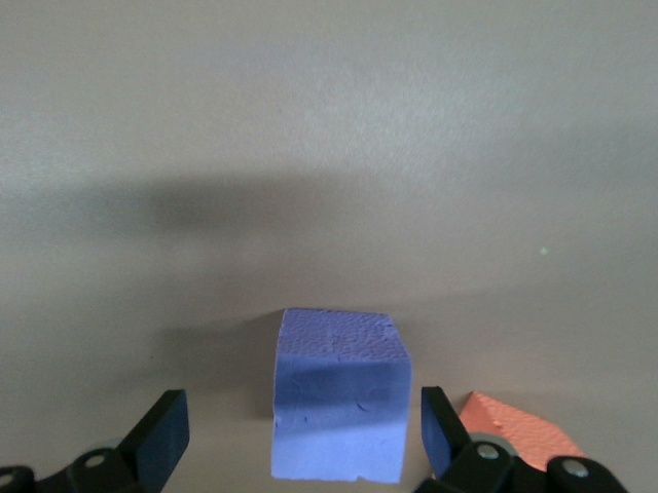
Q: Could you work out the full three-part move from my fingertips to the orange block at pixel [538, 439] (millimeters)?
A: Travel 123mm right, 49mm down and 42mm forward.
